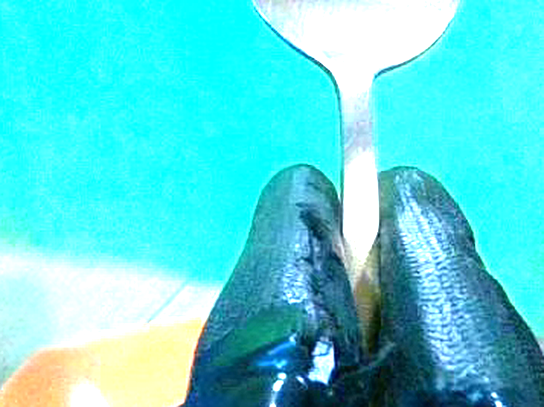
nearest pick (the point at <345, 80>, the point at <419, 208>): The point at <419, 208>
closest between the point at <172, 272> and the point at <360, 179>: The point at <360, 179>
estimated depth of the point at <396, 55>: 11.0 cm
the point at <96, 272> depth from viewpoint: 49.2 cm
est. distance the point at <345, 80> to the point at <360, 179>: 2.2 cm
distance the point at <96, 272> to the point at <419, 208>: 44.0 cm
